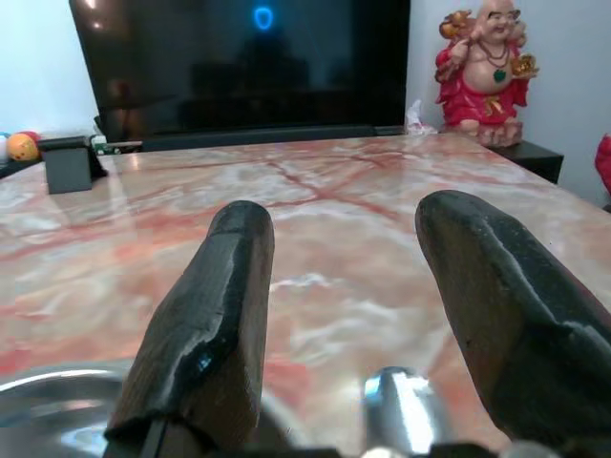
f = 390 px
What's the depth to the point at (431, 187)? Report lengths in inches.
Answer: about 19.9 inches
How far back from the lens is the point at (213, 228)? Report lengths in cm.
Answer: about 8.7 centimetres
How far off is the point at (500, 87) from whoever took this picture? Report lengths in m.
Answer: about 1.235 metres
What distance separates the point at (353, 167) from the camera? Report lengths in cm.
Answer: about 60.9 centimetres
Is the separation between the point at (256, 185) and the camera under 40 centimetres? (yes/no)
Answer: no
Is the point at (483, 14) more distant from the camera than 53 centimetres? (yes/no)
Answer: yes
